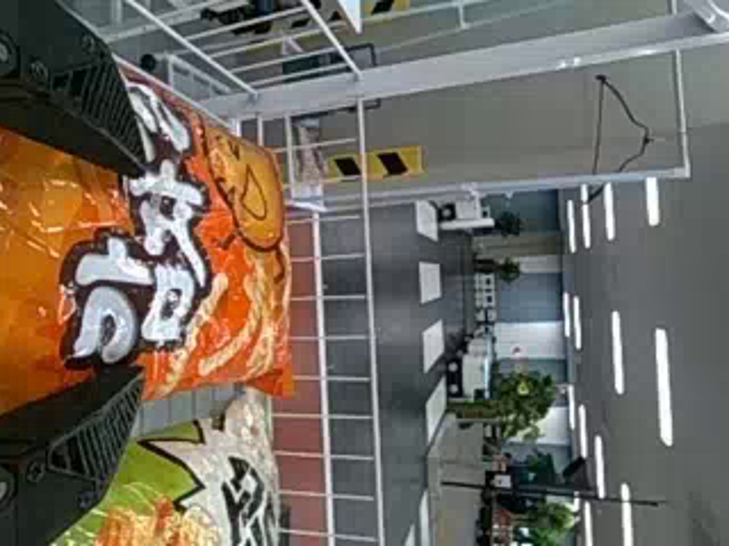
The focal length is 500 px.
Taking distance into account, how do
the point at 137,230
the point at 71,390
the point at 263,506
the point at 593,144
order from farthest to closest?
the point at 593,144
the point at 263,506
the point at 137,230
the point at 71,390

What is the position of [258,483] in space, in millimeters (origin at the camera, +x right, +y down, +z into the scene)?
(-60, 119, 273)

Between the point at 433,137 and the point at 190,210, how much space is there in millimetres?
1813

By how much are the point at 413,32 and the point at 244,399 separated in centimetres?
191.4

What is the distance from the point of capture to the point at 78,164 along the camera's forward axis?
15.5 centimetres

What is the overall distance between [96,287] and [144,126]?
67 mm

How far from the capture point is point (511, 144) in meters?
1.84

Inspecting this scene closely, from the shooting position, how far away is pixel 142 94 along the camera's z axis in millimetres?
191

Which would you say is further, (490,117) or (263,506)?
(490,117)

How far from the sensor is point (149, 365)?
184mm

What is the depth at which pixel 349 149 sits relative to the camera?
2.00 metres

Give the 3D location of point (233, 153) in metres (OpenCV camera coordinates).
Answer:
(-0.066, -0.060, 0.243)

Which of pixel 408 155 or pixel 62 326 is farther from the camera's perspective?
pixel 408 155

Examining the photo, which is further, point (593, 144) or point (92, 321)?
point (593, 144)

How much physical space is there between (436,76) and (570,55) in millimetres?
78

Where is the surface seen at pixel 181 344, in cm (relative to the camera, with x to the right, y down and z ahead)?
(-7.6, 3.0, 19.9)

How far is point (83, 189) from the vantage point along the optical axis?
0.512ft

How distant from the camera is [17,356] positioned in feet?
0.46

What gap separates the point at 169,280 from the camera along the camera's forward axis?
189 mm

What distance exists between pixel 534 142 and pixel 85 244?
1.86 m

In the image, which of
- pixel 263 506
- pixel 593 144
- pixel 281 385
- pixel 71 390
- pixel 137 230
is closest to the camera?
pixel 71 390

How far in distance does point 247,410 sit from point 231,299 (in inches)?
4.20

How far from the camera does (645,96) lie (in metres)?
1.70
